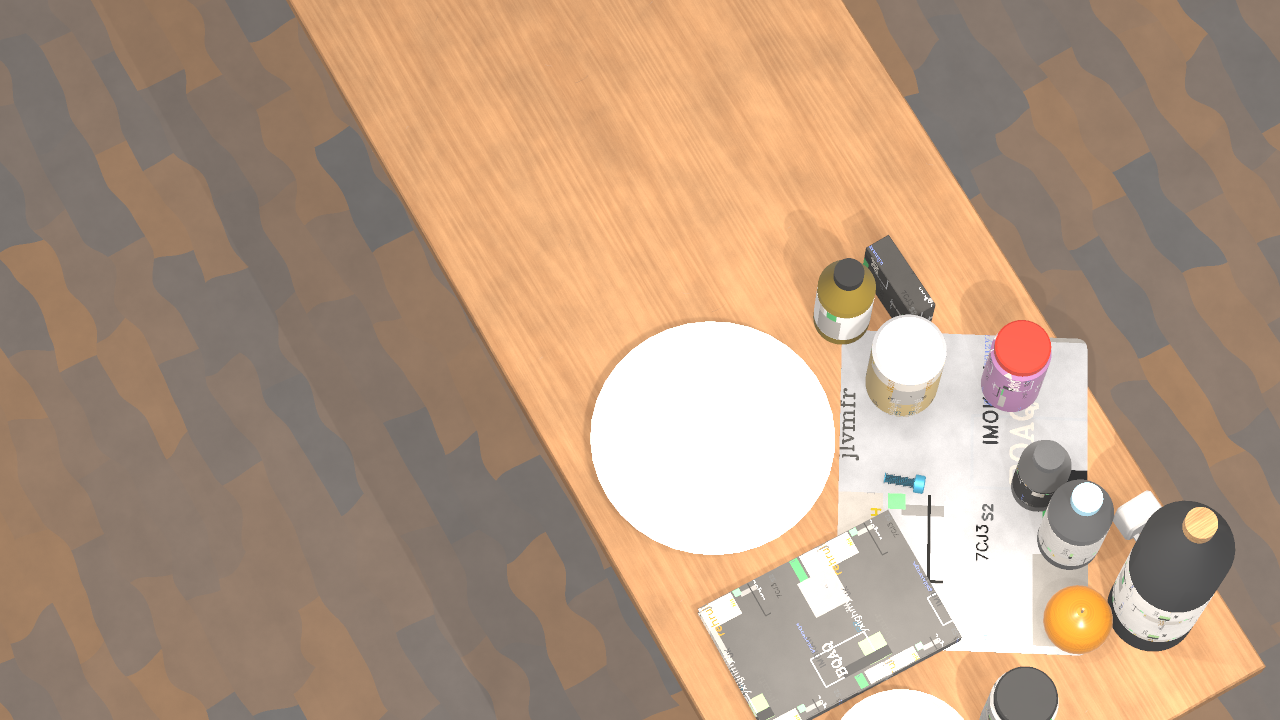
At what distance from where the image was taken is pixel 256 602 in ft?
13.120

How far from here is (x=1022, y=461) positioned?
3.211 metres

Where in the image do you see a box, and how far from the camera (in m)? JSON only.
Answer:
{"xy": [897, 281], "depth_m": 3.278}

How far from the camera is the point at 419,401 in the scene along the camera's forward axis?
4082mm

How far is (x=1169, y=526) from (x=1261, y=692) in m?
1.035

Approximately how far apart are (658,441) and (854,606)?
262 millimetres

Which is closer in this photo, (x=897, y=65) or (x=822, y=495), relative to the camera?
(x=822, y=495)

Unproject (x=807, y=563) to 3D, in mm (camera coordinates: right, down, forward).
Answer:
(167, 203, 3244)

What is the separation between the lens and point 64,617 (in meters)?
3.993

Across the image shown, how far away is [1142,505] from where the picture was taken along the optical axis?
3235mm

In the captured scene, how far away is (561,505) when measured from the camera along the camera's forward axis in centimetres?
403.8

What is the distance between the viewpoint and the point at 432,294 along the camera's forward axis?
4128 millimetres

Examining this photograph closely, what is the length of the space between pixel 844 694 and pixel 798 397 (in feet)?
1.023

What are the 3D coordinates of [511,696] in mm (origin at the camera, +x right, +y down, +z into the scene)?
(-156, 409, 3960)

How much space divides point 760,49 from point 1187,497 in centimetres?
95.4

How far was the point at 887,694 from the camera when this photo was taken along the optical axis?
10.439ft

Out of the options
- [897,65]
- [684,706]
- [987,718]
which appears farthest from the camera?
[897,65]

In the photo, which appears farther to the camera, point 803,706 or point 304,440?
point 304,440
